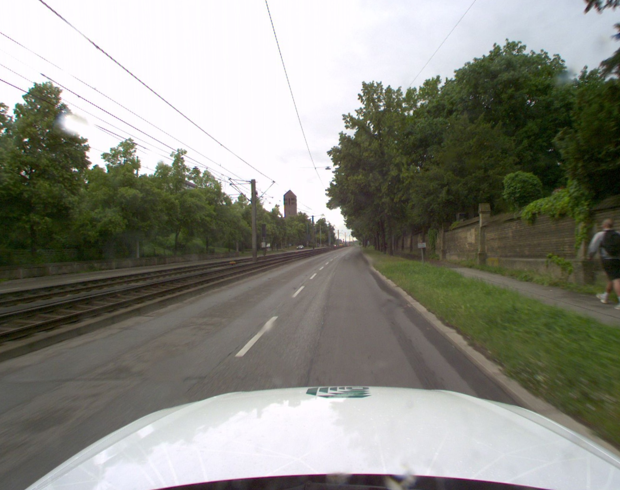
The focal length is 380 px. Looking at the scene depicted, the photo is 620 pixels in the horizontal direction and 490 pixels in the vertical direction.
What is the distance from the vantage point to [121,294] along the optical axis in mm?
12674

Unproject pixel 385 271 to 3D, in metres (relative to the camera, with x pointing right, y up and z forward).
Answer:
(3.52, -1.22, 17.42)

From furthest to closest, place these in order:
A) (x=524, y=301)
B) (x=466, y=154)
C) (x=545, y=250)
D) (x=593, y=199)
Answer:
(x=466, y=154), (x=545, y=250), (x=593, y=199), (x=524, y=301)

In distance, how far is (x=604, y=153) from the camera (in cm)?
757

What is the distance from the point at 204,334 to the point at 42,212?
3011 centimetres

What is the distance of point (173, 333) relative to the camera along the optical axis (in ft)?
23.0

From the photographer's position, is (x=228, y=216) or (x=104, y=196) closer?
(x=104, y=196)

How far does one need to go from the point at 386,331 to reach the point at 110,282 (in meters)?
15.3

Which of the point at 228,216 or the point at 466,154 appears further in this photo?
the point at 228,216

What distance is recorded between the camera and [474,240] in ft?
66.3

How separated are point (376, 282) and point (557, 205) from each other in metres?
6.74

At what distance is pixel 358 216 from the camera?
61830 millimetres

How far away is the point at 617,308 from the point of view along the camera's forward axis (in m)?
6.94

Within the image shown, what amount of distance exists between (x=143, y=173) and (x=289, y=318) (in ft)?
137

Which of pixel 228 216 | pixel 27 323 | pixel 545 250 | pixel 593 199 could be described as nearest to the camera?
pixel 27 323

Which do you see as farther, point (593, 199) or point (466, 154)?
point (466, 154)

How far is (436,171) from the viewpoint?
25.1 meters

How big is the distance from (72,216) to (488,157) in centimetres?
2862

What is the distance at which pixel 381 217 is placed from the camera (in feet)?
142

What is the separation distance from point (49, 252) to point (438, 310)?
3911cm

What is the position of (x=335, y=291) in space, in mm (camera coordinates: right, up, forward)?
(838, -1492, 12264)

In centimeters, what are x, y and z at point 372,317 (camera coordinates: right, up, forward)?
(130, -147, 780)

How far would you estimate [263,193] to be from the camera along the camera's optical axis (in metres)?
34.9
